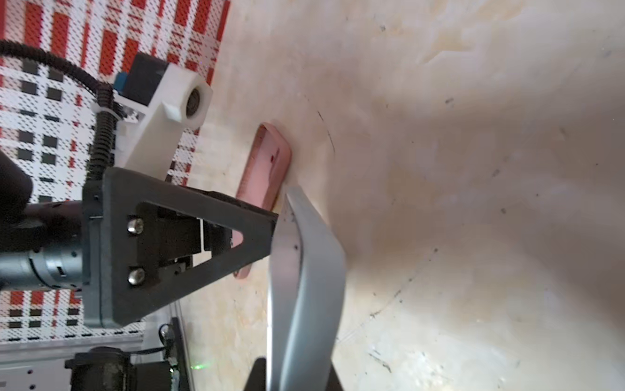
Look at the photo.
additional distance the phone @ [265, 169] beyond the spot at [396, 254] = 13.7 centimeters
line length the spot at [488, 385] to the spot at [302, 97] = 23.1 centimeters
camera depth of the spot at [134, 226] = 13.6 centimeters
